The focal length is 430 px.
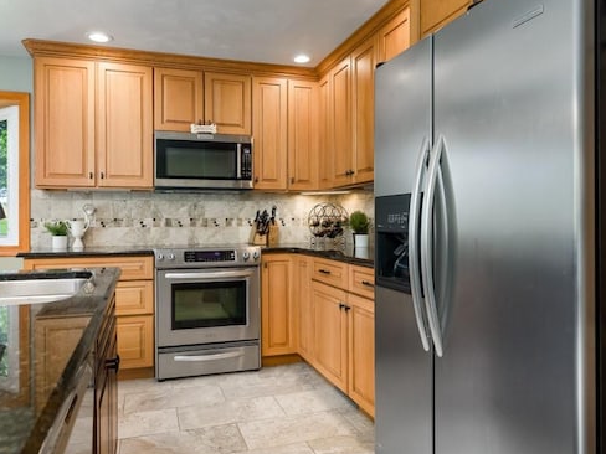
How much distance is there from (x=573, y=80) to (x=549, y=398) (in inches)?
30.2

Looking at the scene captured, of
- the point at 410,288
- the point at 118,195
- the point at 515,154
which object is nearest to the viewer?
the point at 515,154

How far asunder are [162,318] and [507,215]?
2.54 m

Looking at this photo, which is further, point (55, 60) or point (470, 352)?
point (55, 60)

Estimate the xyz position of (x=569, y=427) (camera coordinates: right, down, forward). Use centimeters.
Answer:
(62, 47, 107)

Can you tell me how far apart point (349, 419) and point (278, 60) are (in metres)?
2.69

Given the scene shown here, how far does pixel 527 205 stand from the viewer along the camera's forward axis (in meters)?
1.16

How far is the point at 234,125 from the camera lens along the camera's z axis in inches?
139

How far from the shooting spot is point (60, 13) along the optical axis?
258 cm

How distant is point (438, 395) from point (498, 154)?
829 mm

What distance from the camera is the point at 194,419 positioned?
2.48 metres

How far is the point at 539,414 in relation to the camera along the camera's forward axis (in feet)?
3.74

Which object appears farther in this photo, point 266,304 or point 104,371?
point 266,304

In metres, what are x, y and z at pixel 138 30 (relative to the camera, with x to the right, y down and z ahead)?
(-1.13, -1.35, 2.87)

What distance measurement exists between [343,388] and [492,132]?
1914 mm

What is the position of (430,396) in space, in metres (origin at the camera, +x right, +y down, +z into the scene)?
(0.44, 0.60, 1.57)

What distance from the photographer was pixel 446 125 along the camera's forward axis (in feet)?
4.75

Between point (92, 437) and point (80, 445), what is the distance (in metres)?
0.19

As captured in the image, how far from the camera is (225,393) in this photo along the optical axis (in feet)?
9.41

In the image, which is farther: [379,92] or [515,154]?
[379,92]

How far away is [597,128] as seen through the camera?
104 cm

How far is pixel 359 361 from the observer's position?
8.21ft

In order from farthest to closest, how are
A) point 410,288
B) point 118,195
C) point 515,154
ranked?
point 118,195
point 410,288
point 515,154
